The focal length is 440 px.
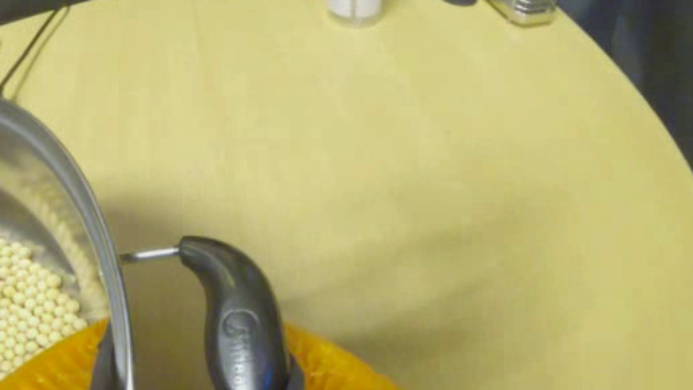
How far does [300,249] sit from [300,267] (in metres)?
0.015

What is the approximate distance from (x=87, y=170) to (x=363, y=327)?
0.266 metres

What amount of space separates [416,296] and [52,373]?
0.783 feet

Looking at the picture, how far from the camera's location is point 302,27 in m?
0.428

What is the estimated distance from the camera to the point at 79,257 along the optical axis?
156 mm

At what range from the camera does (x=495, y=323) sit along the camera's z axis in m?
0.283

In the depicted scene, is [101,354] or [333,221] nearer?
[101,354]

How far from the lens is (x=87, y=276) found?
0.156 m

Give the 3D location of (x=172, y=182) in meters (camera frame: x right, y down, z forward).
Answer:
(-0.137, -0.009, 0.320)

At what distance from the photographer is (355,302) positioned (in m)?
0.284

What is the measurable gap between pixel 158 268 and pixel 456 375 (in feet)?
0.741

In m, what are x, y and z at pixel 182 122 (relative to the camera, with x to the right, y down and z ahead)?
(-0.142, -0.072, 0.352)

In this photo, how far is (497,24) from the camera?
0.449 meters

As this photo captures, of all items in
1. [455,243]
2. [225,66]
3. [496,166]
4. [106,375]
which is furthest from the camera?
[225,66]

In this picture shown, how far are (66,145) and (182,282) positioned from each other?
0.634ft

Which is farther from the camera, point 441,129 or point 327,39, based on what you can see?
point 327,39

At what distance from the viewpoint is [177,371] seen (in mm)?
242

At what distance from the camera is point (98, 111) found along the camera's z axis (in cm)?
35.1

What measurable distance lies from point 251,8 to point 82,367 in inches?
18.20

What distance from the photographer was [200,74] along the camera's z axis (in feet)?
1.257

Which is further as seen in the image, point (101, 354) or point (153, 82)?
point (153, 82)

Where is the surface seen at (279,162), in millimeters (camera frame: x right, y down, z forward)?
(-53, -29, 338)

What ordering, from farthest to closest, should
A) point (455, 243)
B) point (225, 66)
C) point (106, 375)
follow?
point (225, 66) → point (455, 243) → point (106, 375)
